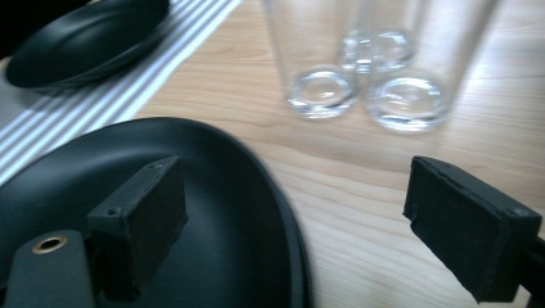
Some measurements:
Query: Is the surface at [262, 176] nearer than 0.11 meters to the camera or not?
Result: nope
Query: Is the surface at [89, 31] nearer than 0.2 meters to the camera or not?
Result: nope
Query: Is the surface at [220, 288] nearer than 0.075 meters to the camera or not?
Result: nope
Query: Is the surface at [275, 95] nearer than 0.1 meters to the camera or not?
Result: nope
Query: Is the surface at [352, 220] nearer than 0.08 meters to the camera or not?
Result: nope
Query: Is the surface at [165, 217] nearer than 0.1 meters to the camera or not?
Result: yep
